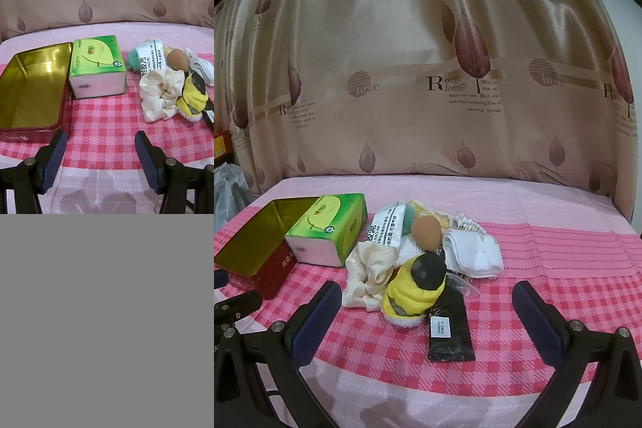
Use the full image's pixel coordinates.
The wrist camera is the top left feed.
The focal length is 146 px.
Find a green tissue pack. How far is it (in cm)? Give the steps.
Pixel: (96, 67)
Edge pixels: (69, 70), (124, 63)
Size in the image = √((124 − 69)² + (70 − 63)²) = 55 px
Actual size ≈ 9.2 cm
Depth = focal length × actual size / size in the image = 146 × 9.2 / 55 = 24.4 cm
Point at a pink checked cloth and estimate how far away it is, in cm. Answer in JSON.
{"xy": [103, 127], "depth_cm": 23.0}
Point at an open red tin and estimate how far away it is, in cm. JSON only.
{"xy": [27, 91], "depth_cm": 30.6}
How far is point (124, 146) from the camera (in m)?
0.205
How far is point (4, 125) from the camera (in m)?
0.245
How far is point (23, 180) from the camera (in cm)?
5.8
